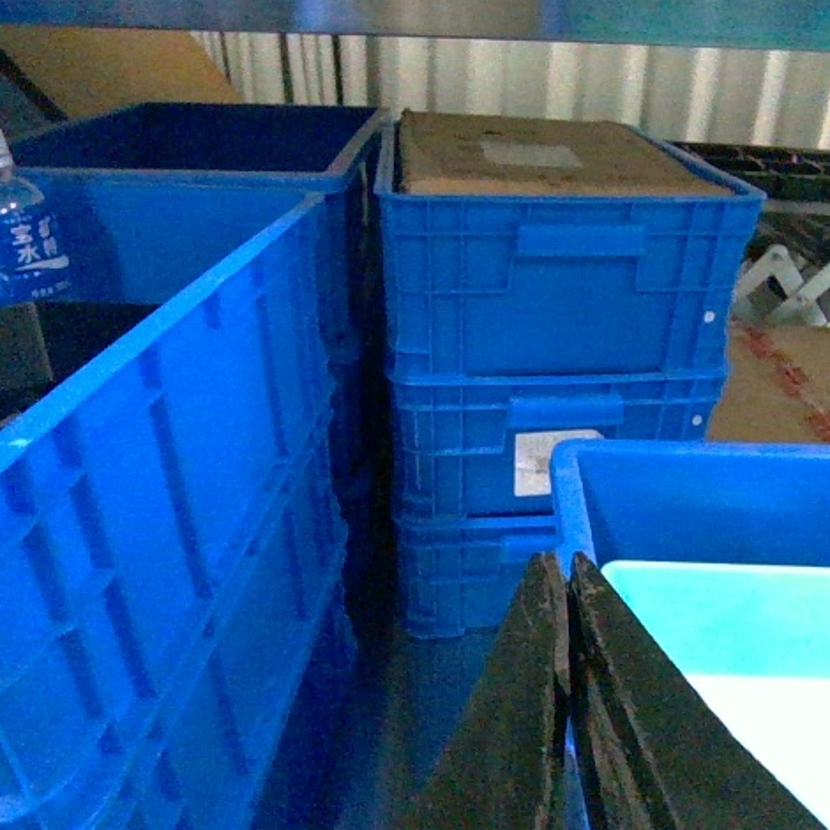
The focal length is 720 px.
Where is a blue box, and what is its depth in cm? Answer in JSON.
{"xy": [504, 286], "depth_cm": 58.9}
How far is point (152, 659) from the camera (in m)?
0.324
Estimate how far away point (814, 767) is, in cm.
46.5
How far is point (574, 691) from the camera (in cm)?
9.2
